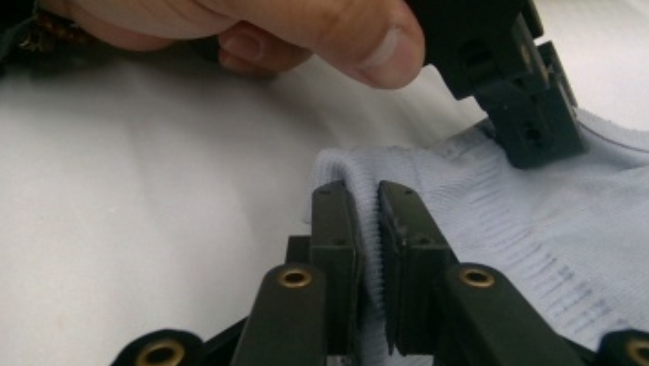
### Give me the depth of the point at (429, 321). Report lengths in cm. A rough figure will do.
8

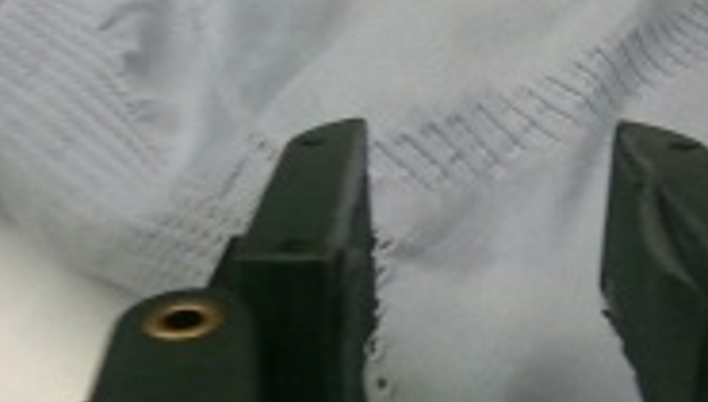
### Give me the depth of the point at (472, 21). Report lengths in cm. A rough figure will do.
21

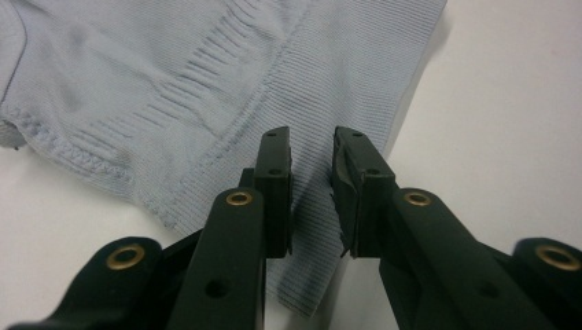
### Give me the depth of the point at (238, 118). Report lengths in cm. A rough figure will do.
11

